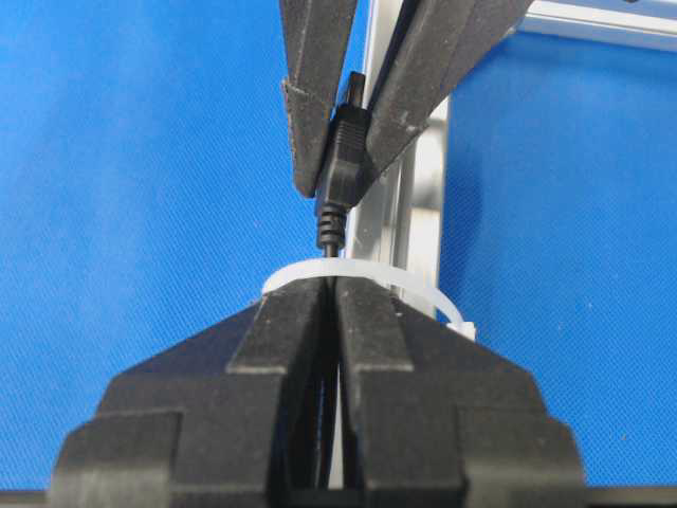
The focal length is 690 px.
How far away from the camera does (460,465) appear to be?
7.8 cm

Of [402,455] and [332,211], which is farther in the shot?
[332,211]

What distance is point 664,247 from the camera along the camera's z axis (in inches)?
9.64

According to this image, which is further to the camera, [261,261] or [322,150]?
[261,261]

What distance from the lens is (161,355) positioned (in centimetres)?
10.0

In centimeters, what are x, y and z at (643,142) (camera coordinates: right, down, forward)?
(11.7, -4.6, 25.9)

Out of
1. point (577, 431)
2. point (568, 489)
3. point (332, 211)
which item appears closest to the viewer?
point (568, 489)

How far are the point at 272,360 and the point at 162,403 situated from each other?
21 mm

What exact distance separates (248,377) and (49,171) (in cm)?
18.3

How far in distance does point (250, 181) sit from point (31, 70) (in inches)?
3.80

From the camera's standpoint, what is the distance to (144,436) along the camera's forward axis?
7.9 centimetres

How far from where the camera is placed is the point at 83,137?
9.87 inches

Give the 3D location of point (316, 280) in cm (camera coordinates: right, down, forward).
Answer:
(-0.4, 0.3, 14.0)

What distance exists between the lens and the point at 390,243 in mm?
220

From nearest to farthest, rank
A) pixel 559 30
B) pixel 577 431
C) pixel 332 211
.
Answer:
pixel 332 211
pixel 577 431
pixel 559 30

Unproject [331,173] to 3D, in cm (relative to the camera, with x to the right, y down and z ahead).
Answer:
(-0.1, -1.9, 14.4)

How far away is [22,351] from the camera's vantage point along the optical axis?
22.3 cm

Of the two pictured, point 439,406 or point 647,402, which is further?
point 647,402

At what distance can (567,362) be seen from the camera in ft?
0.76

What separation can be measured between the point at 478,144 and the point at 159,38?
131mm

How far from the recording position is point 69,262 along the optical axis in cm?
23.4

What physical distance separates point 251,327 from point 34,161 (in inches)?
6.65

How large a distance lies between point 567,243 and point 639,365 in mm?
48
